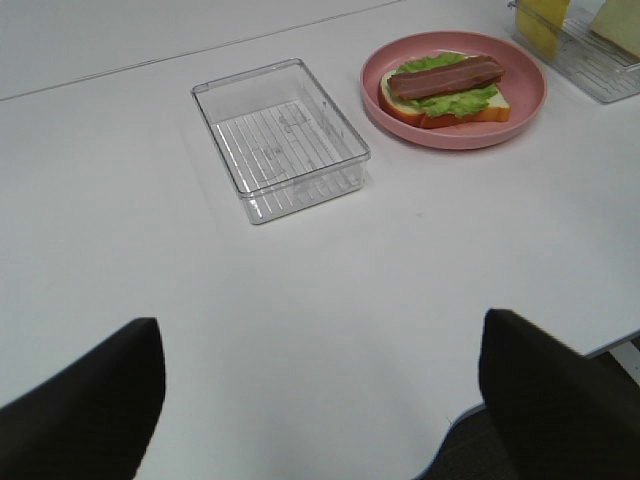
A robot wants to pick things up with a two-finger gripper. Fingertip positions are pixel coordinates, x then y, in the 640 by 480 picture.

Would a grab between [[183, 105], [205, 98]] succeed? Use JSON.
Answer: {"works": false, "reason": "slips"}

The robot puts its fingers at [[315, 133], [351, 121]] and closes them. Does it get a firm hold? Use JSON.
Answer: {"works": true}

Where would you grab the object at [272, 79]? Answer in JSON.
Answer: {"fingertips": [[201, 150], [226, 143]]}

